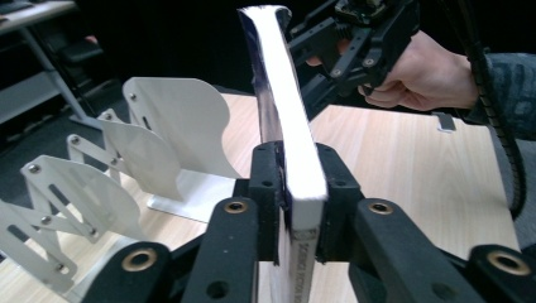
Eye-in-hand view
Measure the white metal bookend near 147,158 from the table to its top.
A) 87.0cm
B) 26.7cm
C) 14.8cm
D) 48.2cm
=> C
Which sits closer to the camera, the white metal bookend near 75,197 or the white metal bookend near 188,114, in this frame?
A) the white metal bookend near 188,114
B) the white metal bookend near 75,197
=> B
